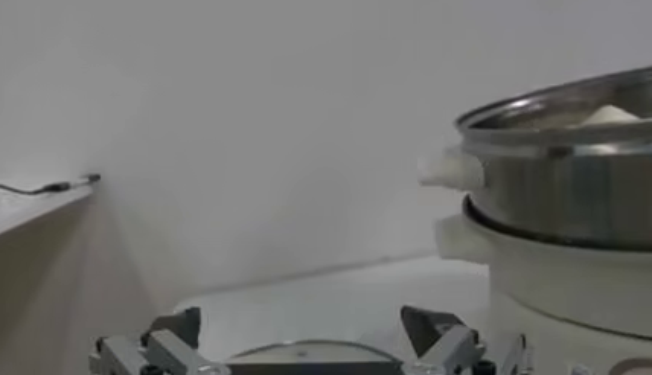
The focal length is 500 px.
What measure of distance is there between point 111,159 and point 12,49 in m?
0.220

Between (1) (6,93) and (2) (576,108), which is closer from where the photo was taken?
(2) (576,108)

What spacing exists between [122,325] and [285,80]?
479 mm

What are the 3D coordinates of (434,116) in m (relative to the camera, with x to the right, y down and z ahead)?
(0.149, -0.098, 0.714)

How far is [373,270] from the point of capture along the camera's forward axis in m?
0.728

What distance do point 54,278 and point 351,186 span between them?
1.667ft

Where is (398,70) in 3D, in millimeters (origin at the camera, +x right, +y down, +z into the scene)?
(97, -159, 703)

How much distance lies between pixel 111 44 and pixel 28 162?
232 millimetres

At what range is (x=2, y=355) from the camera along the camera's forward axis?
2.670 ft

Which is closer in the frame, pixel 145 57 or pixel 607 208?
pixel 607 208

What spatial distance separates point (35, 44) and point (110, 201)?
0.846 ft

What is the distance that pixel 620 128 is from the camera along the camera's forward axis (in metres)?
0.278

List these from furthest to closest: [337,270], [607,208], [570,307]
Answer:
1. [337,270]
2. [570,307]
3. [607,208]

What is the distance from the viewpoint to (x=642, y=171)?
10.87 inches

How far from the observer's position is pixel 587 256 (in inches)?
12.01

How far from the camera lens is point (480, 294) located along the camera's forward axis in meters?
0.599

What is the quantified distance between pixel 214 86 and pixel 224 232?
219mm

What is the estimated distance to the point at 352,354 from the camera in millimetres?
512

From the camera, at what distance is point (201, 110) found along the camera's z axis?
0.720m

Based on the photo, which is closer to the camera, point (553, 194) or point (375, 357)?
point (553, 194)

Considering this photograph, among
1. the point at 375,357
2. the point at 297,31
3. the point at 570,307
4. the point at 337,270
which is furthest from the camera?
the point at 337,270

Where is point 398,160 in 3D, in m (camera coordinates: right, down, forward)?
(0.101, -0.038, 0.728)

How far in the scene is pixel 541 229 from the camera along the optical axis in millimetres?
330
